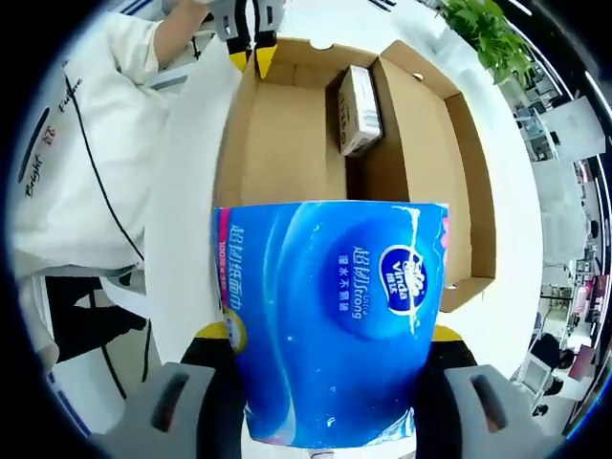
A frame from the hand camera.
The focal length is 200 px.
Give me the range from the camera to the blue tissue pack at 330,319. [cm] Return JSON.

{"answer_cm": 6.0}

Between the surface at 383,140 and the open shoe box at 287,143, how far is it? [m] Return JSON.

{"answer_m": 0.119}

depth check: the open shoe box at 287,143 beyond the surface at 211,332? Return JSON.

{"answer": true}

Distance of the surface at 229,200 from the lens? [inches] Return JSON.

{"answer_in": 6.4}

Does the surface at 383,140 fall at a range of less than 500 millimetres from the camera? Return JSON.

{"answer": true}

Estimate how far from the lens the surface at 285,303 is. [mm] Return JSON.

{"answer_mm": 62}

